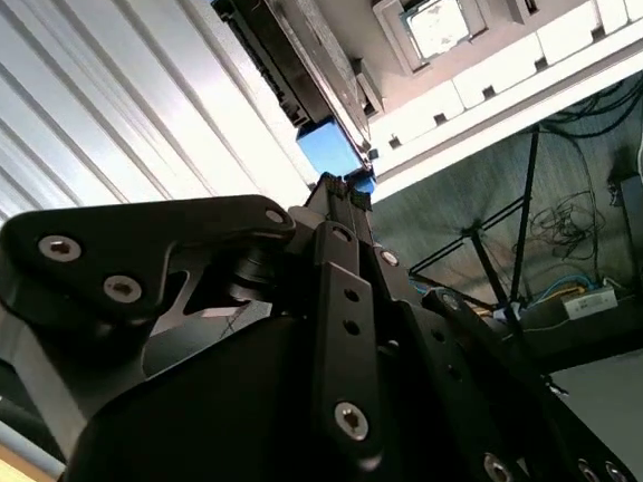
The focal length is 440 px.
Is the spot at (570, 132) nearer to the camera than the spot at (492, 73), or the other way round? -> Should be the spot at (492, 73).
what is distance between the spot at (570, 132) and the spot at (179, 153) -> Best guess: 115.0 cm.
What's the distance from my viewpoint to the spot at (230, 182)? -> Roughly 38.9 cm from the viewpoint.
